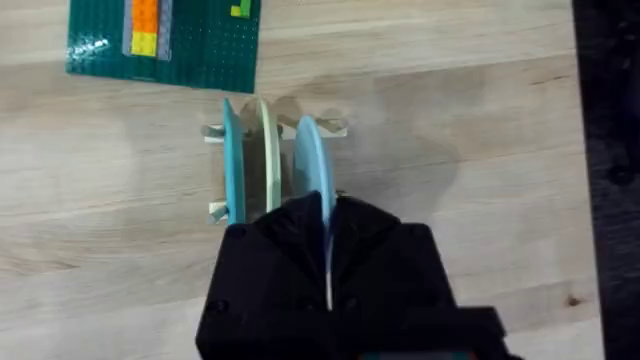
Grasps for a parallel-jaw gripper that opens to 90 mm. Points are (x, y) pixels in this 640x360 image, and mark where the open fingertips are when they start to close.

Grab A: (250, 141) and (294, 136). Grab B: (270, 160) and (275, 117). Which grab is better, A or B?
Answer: A

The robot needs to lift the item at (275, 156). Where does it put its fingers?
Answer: [[250, 145], [295, 140]]

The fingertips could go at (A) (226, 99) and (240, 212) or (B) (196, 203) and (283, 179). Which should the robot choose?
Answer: A

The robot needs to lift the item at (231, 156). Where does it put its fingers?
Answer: [[226, 100], [245, 211]]

